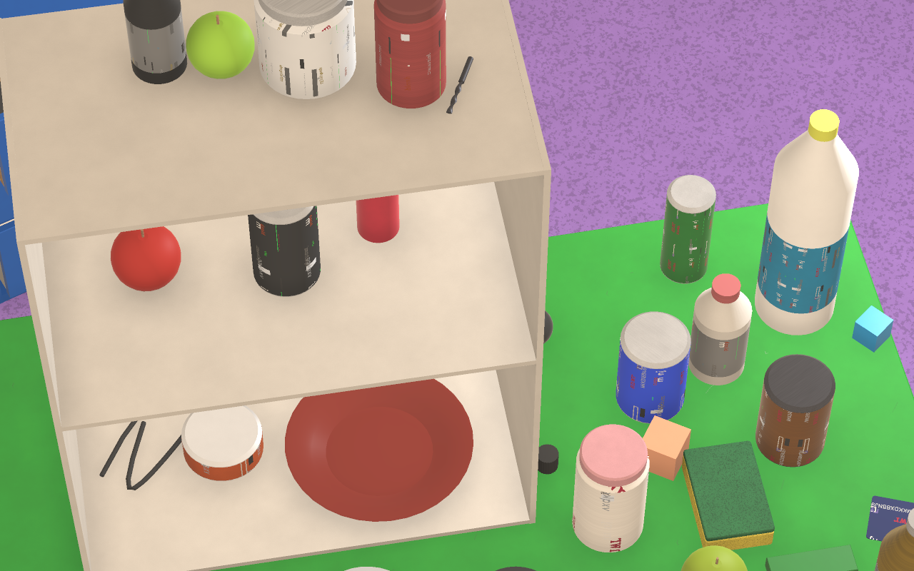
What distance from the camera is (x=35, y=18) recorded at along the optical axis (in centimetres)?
253.0

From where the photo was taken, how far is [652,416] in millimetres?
2945

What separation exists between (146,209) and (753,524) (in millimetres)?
796

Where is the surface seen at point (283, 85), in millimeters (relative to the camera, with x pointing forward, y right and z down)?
(2456, -155, -178)

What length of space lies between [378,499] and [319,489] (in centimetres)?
6.2

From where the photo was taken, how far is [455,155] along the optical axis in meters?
2.433

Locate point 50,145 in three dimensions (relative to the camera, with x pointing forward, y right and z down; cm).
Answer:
(243.8, -35.9, -12.3)

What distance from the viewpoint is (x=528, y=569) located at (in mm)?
2823

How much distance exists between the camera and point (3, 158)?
361.5cm

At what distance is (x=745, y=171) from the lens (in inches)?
163.98

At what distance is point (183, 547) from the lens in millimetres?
2860

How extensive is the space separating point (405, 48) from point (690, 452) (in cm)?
69.7

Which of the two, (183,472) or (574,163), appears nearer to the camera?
(183,472)

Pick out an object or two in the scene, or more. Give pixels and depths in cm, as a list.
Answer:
- can [285,250]: 263.3 cm
- plate [380,449]: 292.8 cm

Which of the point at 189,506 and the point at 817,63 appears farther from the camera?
the point at 817,63

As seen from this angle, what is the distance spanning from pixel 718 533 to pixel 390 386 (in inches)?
15.41

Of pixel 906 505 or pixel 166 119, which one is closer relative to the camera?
pixel 166 119

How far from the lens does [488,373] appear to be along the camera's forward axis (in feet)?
9.818
